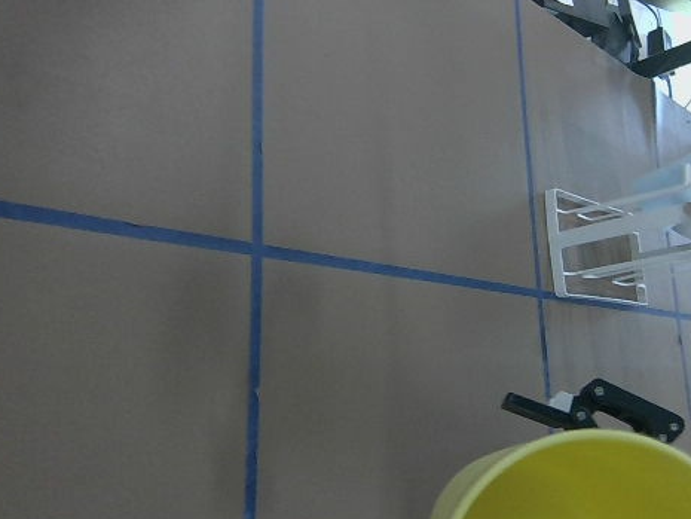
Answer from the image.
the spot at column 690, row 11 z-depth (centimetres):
120
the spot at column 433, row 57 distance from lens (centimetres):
72
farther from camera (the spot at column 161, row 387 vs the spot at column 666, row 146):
spot at column 666, row 146
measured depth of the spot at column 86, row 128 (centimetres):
44
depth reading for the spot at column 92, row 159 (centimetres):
44
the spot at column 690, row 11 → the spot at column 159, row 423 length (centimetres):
120
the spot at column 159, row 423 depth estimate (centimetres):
44
